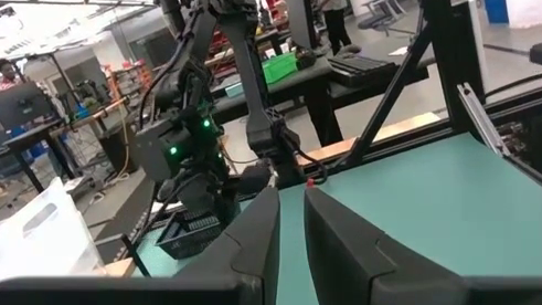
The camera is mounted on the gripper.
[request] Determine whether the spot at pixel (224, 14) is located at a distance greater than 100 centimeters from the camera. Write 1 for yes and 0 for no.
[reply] 0
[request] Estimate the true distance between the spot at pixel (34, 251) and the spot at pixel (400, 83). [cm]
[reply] 61.3 centimeters
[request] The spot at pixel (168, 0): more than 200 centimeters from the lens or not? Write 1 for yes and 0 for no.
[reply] 0
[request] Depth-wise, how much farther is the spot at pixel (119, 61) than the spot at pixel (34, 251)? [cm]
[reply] 453.6 centimeters
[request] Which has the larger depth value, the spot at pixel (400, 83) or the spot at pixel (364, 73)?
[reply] the spot at pixel (364, 73)
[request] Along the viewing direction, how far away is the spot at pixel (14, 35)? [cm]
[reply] 424.4 centimeters
